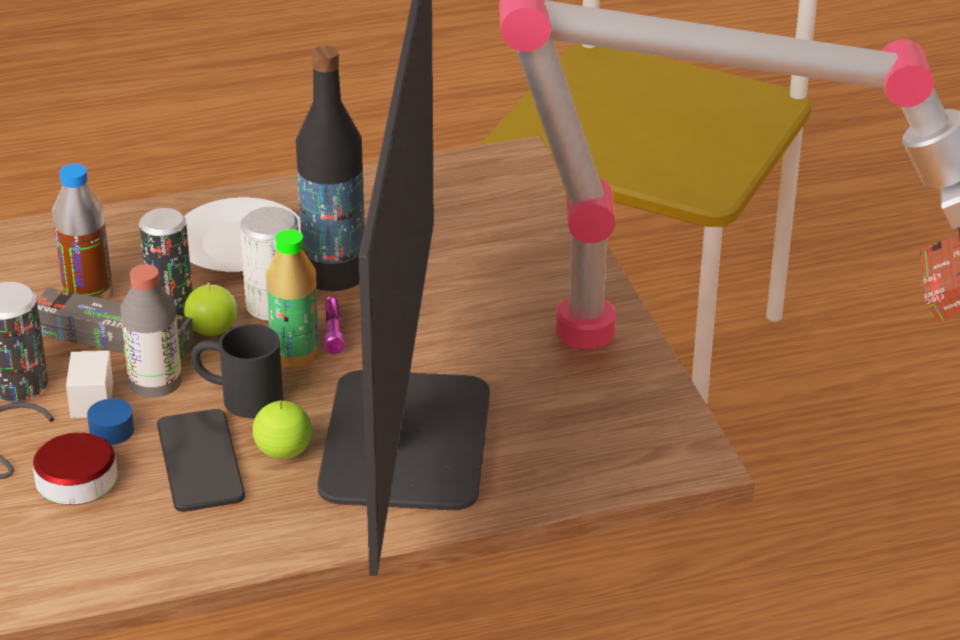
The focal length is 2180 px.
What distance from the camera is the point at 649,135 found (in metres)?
3.525

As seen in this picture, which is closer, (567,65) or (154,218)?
(154,218)

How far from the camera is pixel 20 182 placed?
4.244 m

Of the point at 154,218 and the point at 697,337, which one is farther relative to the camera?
the point at 697,337

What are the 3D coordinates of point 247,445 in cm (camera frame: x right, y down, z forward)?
(-25.0, 13.5, 234.6)

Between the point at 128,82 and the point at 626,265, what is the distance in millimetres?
1201

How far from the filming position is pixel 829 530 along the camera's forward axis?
3448 mm

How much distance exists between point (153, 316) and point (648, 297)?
1730mm

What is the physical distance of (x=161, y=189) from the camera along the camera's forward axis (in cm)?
422.7

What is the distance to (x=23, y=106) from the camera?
176.11 inches

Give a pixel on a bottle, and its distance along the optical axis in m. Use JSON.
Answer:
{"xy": [81, 236], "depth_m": 2.486}

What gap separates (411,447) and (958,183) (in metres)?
0.662

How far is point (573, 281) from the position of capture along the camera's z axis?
245.3cm

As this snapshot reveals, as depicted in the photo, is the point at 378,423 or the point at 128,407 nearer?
the point at 378,423

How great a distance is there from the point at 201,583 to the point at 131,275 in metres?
0.366

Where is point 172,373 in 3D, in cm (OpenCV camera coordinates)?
(-34.0, 5.9, 240.5)

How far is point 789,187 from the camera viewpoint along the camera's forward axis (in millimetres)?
3724

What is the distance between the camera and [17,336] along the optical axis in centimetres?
234.8
